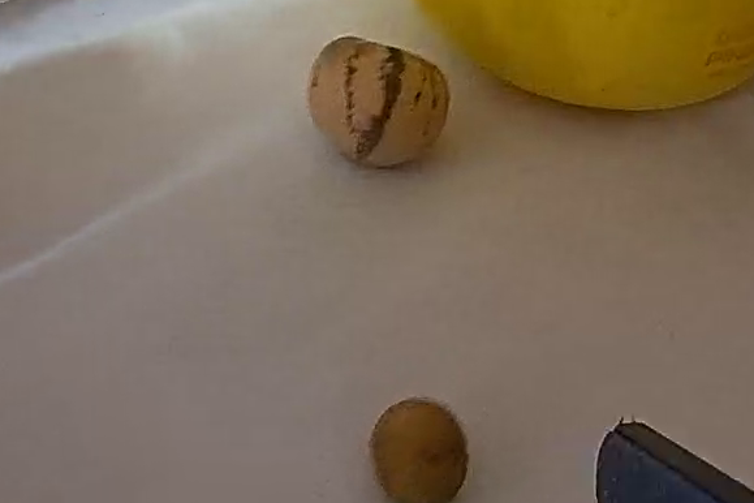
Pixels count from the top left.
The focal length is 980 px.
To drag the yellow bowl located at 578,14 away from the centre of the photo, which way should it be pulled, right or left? right
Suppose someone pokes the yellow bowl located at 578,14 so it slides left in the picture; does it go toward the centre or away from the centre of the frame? toward the centre
